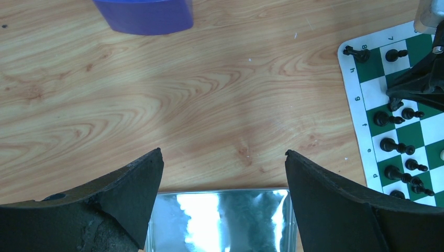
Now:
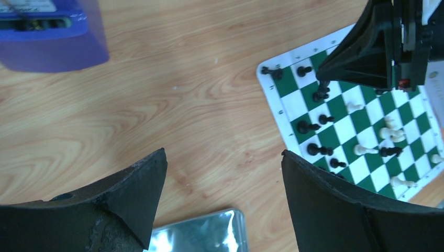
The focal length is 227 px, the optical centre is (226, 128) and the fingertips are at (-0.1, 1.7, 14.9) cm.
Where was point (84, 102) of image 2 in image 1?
[166, 64]
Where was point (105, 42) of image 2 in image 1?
[191, 9]
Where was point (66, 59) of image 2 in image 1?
[157, 23]
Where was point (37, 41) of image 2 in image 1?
[135, 4]
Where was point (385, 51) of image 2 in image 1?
out of view
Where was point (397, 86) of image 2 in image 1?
out of view
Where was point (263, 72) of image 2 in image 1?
[345, 52]
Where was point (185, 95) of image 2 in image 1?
[258, 68]
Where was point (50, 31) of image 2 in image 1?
out of view
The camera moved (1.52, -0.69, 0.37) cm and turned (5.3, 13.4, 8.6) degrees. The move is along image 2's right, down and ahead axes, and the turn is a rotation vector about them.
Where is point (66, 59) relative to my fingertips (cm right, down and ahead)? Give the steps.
Same point in image 1: (157, 23)
Lens distortion: small, but the shift is too small to rely on once the turn is undone
Depth by eye ≈ 21.4 cm
Right of the camera ≈ -15.3 cm
Down from the camera ≈ -6.5 cm
From the fingertips = (right, down, depth) − fingertips = (-15.3, -6.5, 21.4) − (-0.1, 1.7, 14.9) = (-15.2, -8.2, 6.5) cm
Between the fingers? no
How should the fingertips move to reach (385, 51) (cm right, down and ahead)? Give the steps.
Same point in image 1: out of view, so can't triangulate
Depth by eye ≈ 19.3 cm
Right of the camera ≈ 13.7 cm
Down from the camera ≈ -6.6 cm
From the fingertips = (right, down, depth) − fingertips = (13.7, -6.6, 19.3) − (-0.1, 1.7, 14.9) = (13.8, -8.3, 4.4) cm
Between the fingers? no
